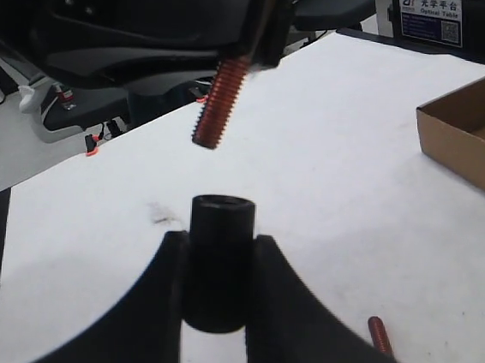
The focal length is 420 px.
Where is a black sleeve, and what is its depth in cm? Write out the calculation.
Position in the image: (220, 224)
Opposite edges: (211, 332), (226, 195)
Size in the image = sqrt((226 - 211)^2 + (332 - 195)^2) = 138 px
Physical size ≈ 3.4 cm
Distance from the camera = focal length * physical size / size in the image = 420 * 3.4 / 138 = 10.3 cm
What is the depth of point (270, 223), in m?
0.390
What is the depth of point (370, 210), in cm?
36.1
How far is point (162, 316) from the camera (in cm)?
7.7
